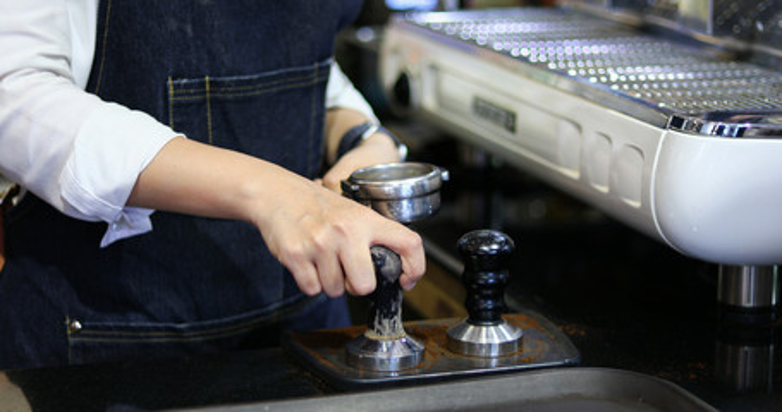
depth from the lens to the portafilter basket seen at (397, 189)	1.19 m
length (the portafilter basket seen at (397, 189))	0.07 m
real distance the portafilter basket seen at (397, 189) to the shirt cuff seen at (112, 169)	0.22 m
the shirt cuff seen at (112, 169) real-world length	0.11 m
